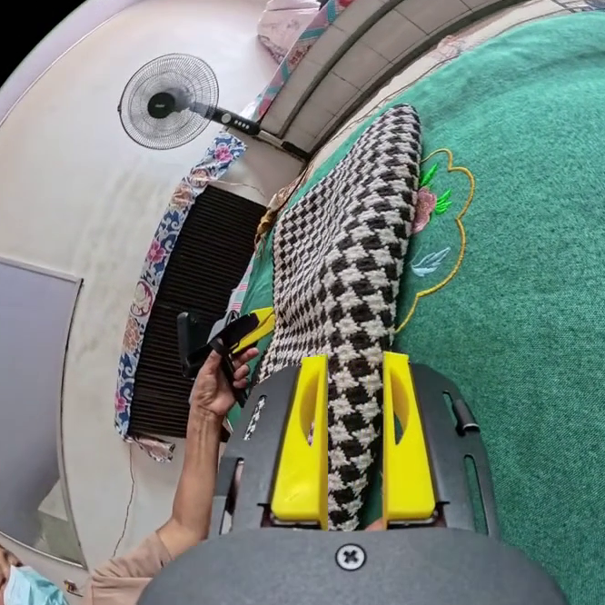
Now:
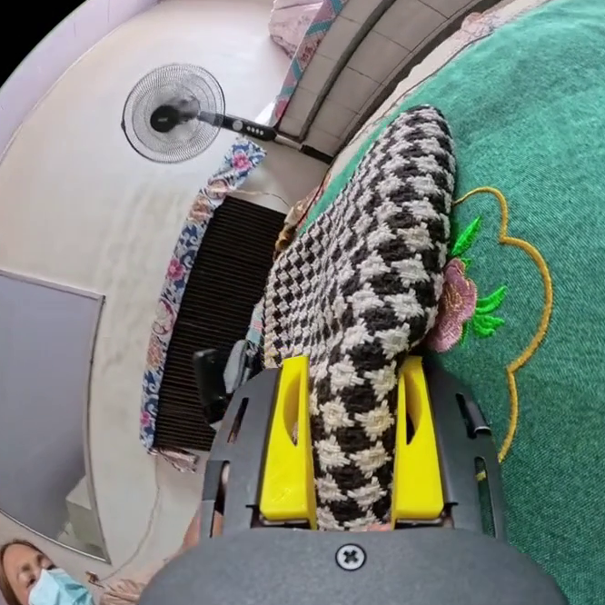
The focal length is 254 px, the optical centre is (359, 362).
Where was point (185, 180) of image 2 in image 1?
[168, 169]
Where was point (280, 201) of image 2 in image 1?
[258, 193]
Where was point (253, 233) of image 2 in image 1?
[232, 221]
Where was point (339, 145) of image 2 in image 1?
[316, 143]
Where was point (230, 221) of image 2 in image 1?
[210, 209]
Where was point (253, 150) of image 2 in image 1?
[235, 144]
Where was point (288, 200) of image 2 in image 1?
[265, 192]
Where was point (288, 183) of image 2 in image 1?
[265, 178]
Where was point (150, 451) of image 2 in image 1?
[125, 438]
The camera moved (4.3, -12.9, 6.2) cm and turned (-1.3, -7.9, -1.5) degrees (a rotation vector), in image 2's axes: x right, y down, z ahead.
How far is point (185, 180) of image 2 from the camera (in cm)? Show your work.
Same point in image 1: (168, 169)
Lens distortion: too large to triangulate
Depth by eye ≈ 97.3 cm
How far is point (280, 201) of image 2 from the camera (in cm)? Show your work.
Same point in image 1: (258, 193)
Lens distortion: too large to triangulate
Depth by eye ≈ 114.7 cm
